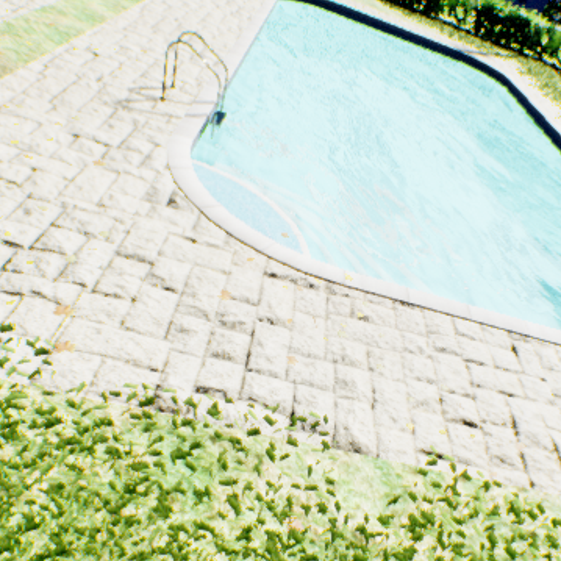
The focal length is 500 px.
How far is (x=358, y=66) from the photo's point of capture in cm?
2350

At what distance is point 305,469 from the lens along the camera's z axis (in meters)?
3.78

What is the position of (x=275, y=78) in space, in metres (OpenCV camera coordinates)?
(-0.04, -8.12, 21.85)

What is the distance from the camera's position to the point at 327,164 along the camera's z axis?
49.6 feet

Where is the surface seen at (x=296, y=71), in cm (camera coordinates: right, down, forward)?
(86, -917, 2367)

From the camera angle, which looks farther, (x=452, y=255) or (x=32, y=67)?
(x=452, y=255)

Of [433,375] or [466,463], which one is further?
[433,375]

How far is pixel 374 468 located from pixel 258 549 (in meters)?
1.21

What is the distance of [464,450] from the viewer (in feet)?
14.1

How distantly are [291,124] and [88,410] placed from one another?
15022 millimetres

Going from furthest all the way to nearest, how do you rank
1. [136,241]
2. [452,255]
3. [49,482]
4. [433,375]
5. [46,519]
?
[452,255] → [136,241] → [433,375] → [49,482] → [46,519]

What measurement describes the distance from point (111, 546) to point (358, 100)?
2283 centimetres

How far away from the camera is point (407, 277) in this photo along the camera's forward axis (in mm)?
9969

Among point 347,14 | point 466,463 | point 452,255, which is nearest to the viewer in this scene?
point 466,463

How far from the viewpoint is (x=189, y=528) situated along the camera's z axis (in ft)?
10.6

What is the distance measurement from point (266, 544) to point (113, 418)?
1480mm

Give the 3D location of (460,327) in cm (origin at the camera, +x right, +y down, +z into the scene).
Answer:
(220, 58, 587)

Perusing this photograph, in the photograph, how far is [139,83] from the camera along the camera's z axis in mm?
9133

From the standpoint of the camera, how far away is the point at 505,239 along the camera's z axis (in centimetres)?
1424

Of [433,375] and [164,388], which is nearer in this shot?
[164,388]

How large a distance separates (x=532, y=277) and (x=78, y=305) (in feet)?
37.8

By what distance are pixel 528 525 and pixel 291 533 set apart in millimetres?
2112

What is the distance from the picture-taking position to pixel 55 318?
14.6 ft
